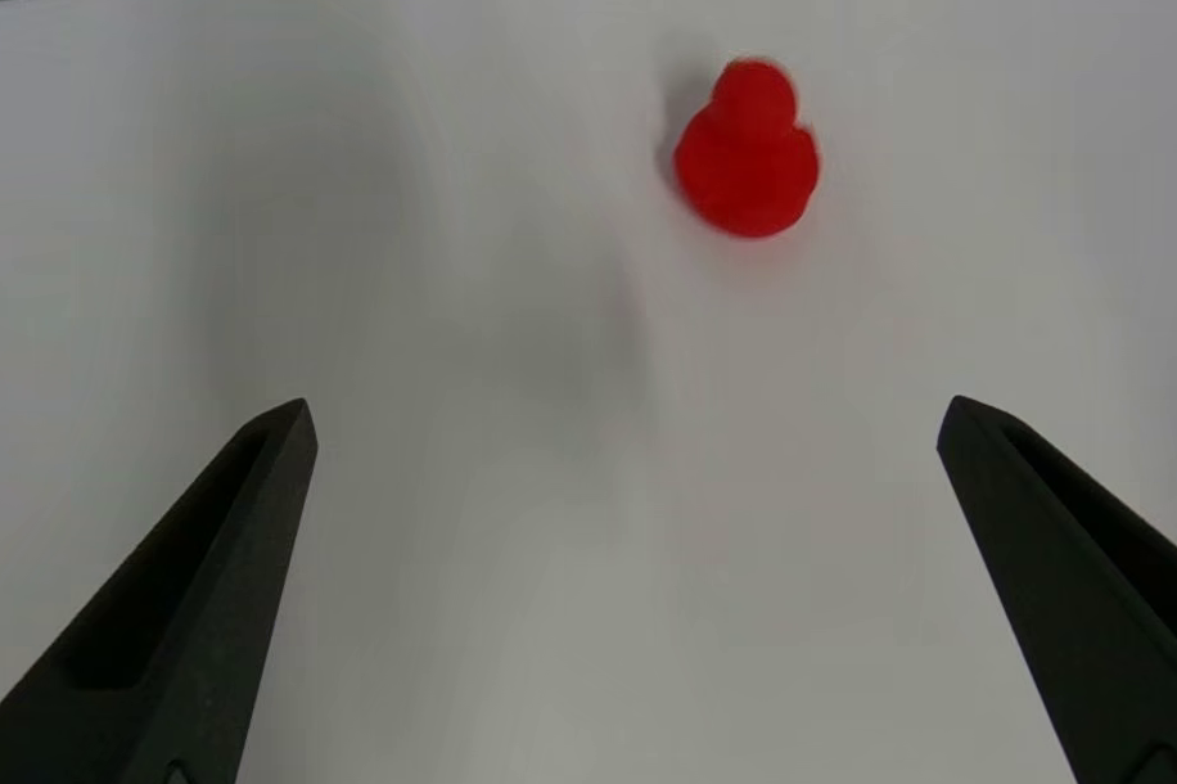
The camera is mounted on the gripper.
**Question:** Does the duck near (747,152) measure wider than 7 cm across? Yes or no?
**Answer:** no

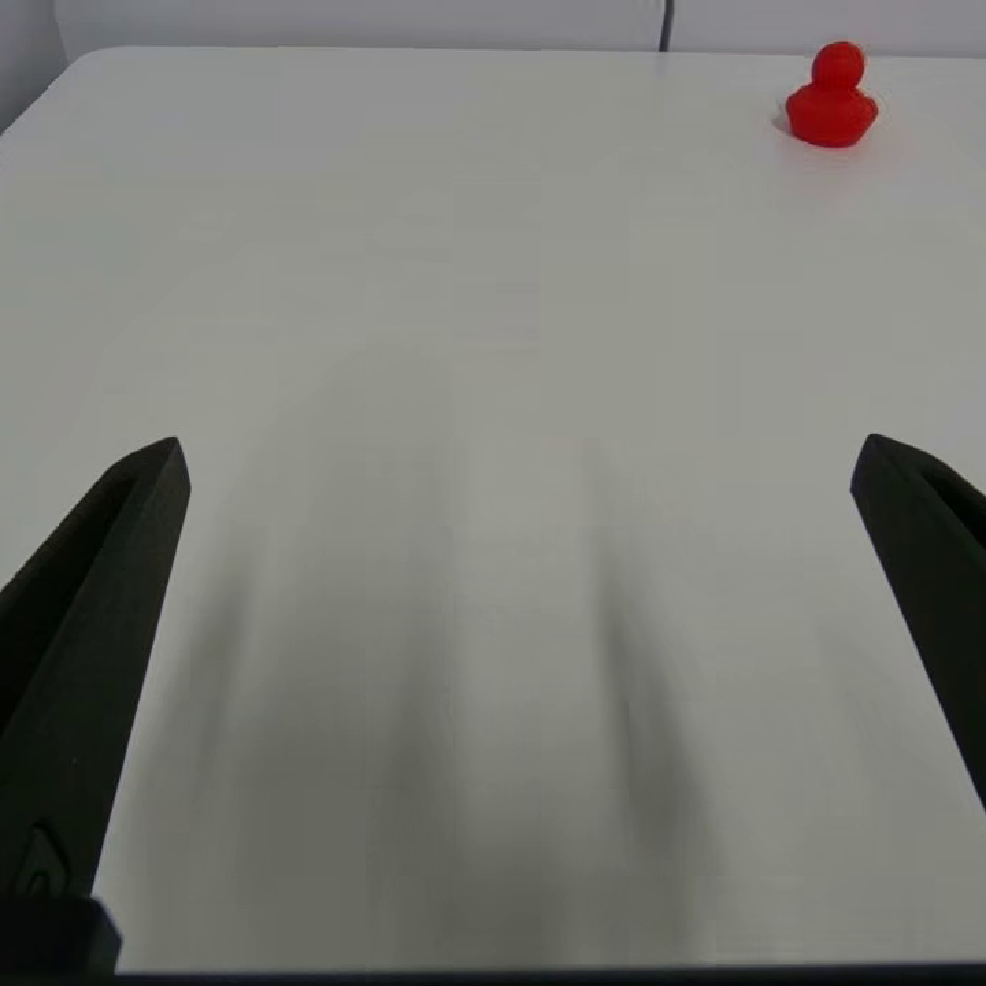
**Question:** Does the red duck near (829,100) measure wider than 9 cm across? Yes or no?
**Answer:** no

